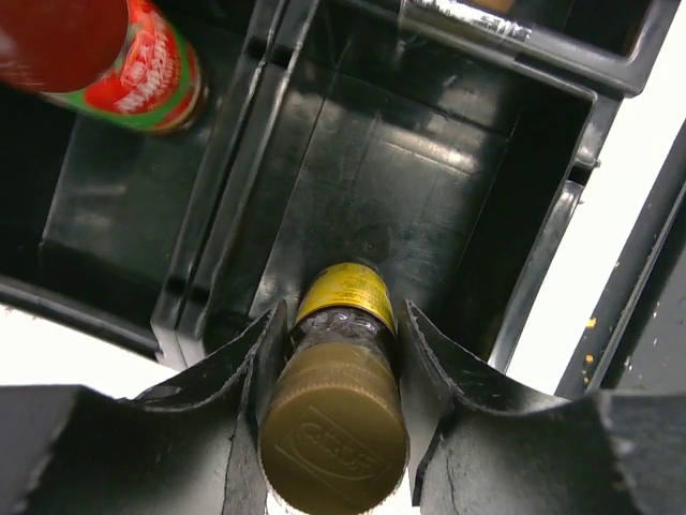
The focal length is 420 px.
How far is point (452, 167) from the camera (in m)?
0.222
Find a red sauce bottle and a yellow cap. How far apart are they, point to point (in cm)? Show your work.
Red sauce bottle: pixel (108, 58), depth ≈ 13.8 cm
Yellow cap: pixel (334, 435), depth ≈ 8.0 cm
Gap across the image ≈ 12.6 cm
Depth gap = 13.8 - 8.0 = 5.8 cm
Total distance = √(gap across the image² + depth gap²) = √(12.6² + 5.8²) = 13.9 cm
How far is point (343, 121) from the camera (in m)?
0.221
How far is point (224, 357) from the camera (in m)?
0.094
